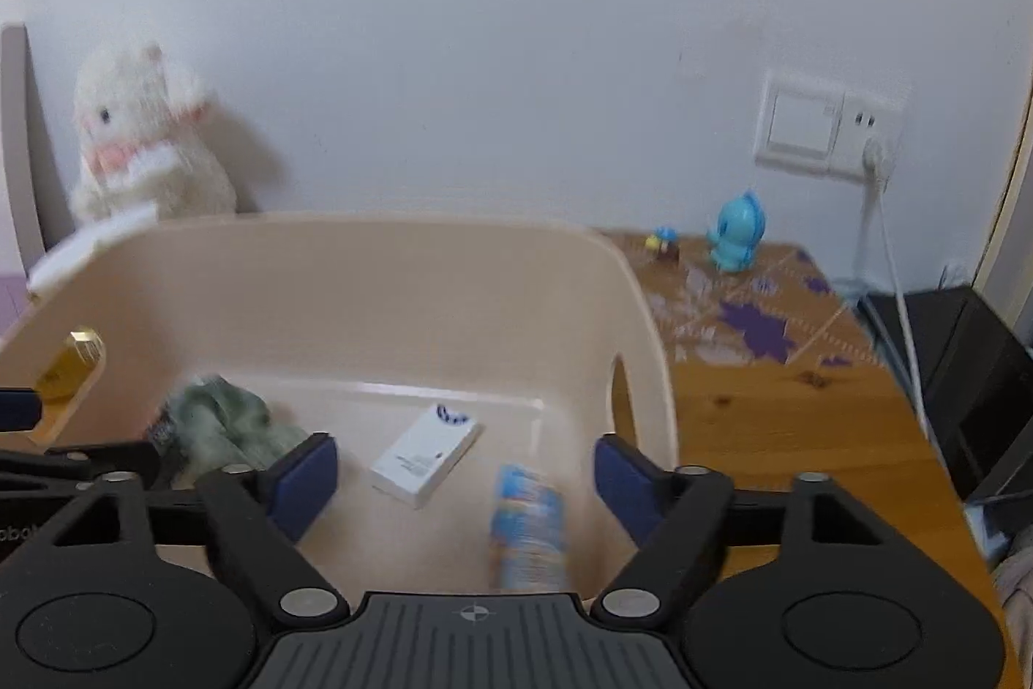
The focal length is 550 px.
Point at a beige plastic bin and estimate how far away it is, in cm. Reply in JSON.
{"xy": [361, 258], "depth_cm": 29.6}
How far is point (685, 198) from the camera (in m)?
0.51
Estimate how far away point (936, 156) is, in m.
0.44
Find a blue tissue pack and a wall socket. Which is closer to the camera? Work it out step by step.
Blue tissue pack: pixel (529, 526), depth ≈ 23.7 cm
Wall socket: pixel (864, 133), depth ≈ 43.8 cm
Compare the depths: 23.7 < 43.8
Closer: blue tissue pack
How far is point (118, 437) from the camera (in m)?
0.28
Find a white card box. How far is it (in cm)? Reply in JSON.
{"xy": [426, 456], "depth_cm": 28.7}
